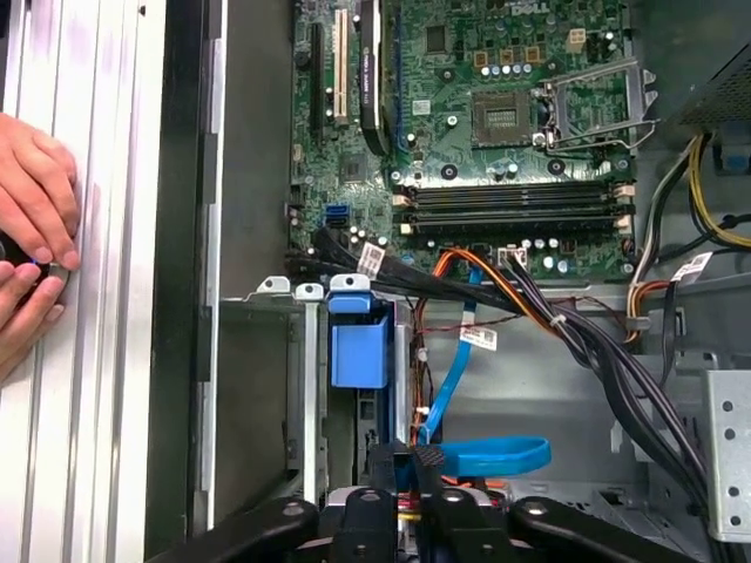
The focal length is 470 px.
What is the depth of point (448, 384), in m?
0.279
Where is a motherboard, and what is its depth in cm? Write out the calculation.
Location: (478, 126)
Endpoints: (293, 130), (640, 142)
Apparent size = √((640 − 293)² + (142 − 130)²) = 347 px
Actual size ≈ 25.1 cm
Depth = focal length × actual size / apparent size = 470 × 25.1 / 347 = 34.0 cm
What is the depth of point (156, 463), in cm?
19.1
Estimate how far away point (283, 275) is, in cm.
33.8
